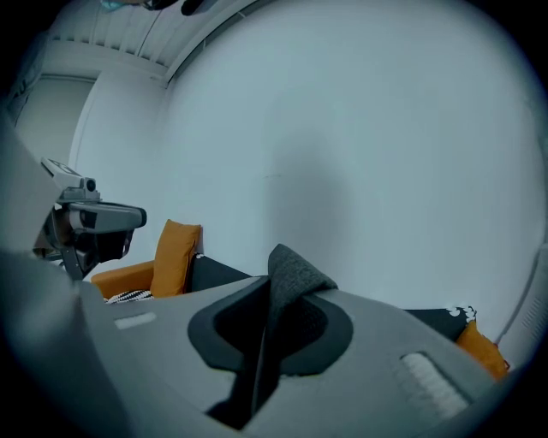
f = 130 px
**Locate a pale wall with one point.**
(343, 129)

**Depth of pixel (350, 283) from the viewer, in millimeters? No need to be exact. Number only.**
290

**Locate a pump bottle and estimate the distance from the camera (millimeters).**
Not in frame

